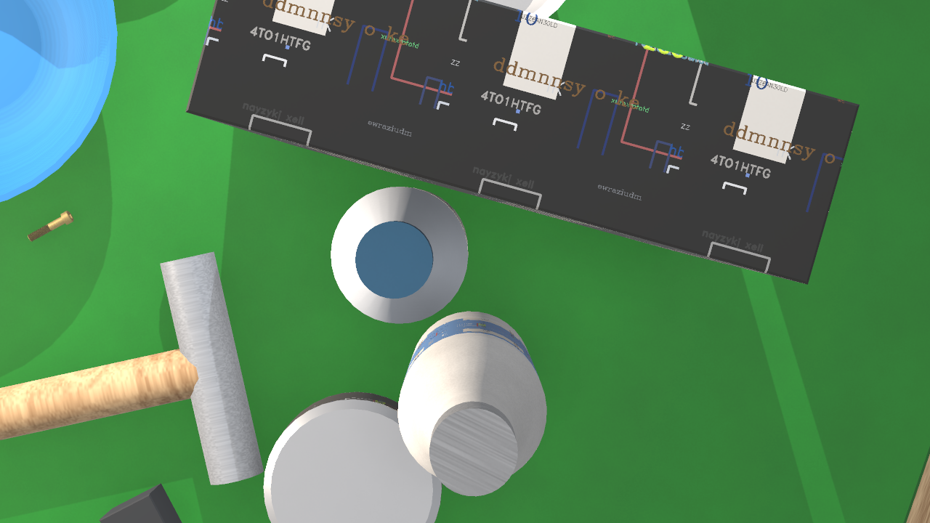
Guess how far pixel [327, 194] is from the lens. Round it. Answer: Close to 28 in.
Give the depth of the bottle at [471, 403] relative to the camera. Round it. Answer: The bottle at [471, 403] sits about 20 in away.
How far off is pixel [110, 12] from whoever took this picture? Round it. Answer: Close to 26 in.
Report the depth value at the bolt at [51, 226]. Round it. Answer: Maybe 28 in.
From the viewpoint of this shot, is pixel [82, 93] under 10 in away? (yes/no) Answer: No
